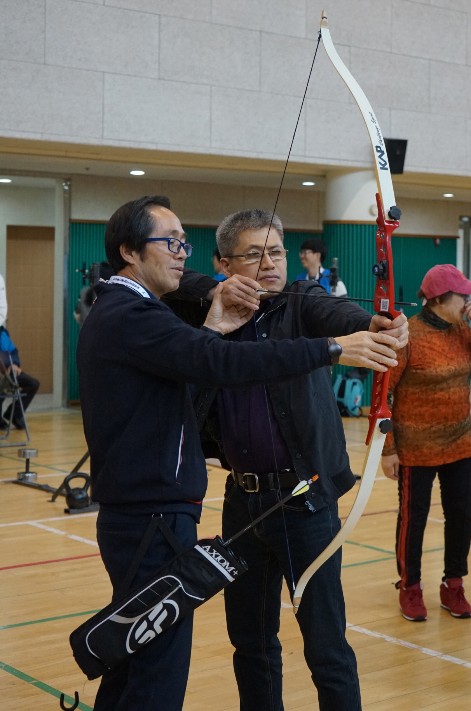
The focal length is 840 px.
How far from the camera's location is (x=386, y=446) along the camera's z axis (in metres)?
3.23

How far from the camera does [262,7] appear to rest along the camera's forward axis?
8.13 meters

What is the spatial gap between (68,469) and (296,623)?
3.41m

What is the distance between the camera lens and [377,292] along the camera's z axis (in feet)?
6.42

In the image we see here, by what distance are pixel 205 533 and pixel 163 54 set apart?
4.87 meters

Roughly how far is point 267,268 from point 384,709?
4.53 ft

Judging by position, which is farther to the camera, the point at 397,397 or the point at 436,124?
the point at 436,124

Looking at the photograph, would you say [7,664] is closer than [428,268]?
Yes

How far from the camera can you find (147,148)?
7.64 metres

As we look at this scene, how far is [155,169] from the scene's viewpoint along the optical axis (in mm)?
8938

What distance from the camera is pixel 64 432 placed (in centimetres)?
798

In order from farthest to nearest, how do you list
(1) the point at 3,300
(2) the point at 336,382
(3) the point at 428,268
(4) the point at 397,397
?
1. (3) the point at 428,268
2. (2) the point at 336,382
3. (1) the point at 3,300
4. (4) the point at 397,397

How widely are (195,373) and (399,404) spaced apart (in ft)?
5.99

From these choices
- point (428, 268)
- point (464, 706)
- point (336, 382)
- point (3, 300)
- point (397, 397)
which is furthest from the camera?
point (428, 268)

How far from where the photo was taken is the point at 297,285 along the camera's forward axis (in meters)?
2.06

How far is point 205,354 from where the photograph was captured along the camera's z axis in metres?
1.56

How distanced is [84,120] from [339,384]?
3811 mm

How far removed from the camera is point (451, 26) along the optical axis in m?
9.23

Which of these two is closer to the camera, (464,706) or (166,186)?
(464,706)

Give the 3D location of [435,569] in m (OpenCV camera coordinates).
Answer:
(0.94, 1.00, 3.96)

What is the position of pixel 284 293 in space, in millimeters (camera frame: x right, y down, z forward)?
(115, -144, 1964)

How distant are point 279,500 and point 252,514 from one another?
89 millimetres

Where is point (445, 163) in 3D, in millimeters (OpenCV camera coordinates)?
(2291, -2098, 9211)
